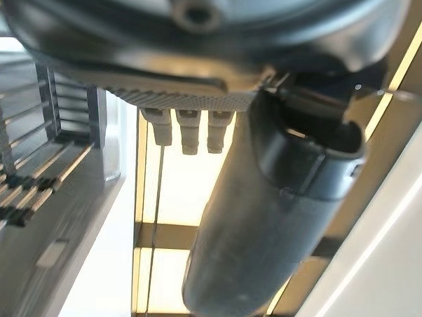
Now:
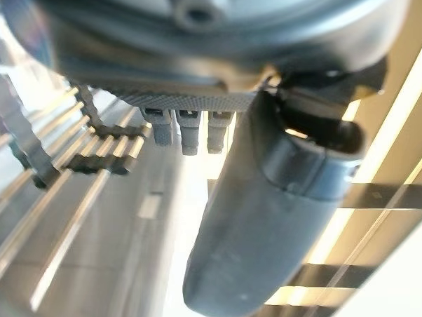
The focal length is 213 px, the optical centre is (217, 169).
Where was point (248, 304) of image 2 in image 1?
on the gripper
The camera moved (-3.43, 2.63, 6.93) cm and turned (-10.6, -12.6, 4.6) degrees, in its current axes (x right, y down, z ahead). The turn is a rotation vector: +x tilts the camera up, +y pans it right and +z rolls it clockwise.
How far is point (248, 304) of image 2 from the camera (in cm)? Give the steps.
Match in image 1: it moves with the camera, so can't triangulate
Estimated depth ≈ 7.7 cm
